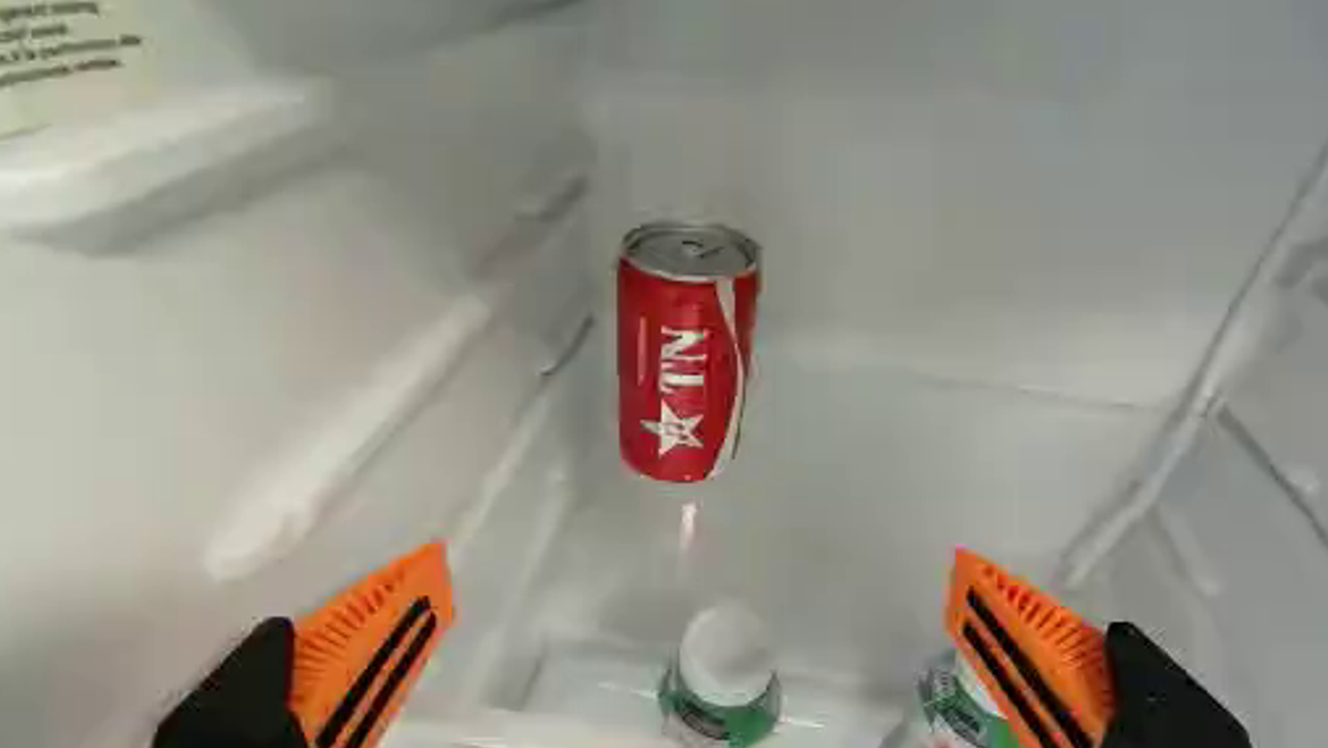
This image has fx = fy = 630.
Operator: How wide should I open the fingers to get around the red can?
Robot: 5.4 centimeters
